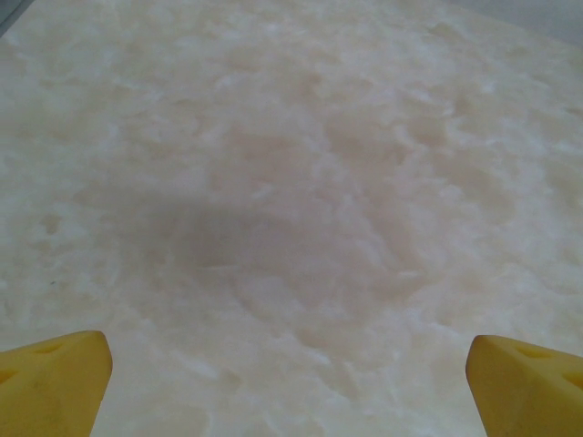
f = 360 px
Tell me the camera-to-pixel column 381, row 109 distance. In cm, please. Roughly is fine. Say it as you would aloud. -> thirty-one centimetres
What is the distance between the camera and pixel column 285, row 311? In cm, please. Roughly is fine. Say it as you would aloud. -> twenty-three centimetres
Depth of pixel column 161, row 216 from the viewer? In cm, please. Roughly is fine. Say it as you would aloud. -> twenty-four centimetres
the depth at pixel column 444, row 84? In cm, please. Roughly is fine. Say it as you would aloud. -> thirty-four centimetres
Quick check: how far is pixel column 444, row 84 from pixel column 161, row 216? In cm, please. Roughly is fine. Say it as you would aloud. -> twenty-nine centimetres
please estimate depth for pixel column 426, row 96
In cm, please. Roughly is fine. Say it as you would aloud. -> thirty-three centimetres
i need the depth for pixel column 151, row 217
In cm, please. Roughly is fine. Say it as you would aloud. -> twenty-four centimetres
